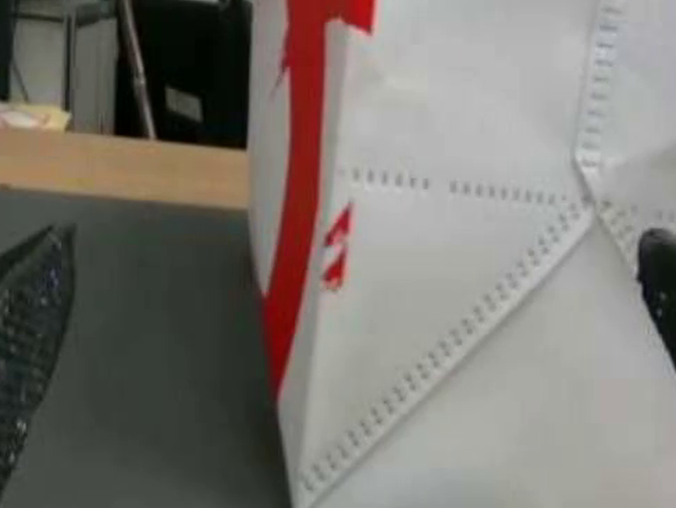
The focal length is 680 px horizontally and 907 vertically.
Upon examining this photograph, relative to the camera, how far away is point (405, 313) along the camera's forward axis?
0.740 ft

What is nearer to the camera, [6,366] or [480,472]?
[6,366]

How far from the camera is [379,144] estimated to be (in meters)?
0.214

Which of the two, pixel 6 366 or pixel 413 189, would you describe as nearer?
pixel 6 366

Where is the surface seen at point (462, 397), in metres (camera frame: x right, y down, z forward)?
(0.042, 0.036, 0.235)

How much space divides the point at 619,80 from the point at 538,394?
0.273 ft

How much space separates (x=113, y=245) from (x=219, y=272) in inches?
3.13

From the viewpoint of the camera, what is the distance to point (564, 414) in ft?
0.792

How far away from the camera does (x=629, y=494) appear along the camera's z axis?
0.825ft

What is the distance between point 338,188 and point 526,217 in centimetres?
6.3

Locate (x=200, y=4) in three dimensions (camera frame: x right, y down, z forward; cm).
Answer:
(-54.3, -74.0, 260.2)

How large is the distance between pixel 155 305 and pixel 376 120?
21.3 centimetres

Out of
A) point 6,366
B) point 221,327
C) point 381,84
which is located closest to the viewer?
point 6,366

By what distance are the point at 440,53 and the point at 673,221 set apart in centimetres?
9.3

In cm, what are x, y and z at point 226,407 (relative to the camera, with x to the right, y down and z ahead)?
(-5.0, 5.0, 29.9)

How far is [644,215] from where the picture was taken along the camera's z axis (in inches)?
9.14

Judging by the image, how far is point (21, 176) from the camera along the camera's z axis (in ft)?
1.907

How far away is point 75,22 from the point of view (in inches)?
70.93

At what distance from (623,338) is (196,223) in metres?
0.362

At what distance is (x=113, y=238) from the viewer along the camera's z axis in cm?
47.2

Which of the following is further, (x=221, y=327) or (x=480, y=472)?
(x=221, y=327)

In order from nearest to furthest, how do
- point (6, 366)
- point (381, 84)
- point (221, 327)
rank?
point (6, 366) → point (381, 84) → point (221, 327)

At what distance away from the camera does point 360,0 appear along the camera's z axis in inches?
8.03
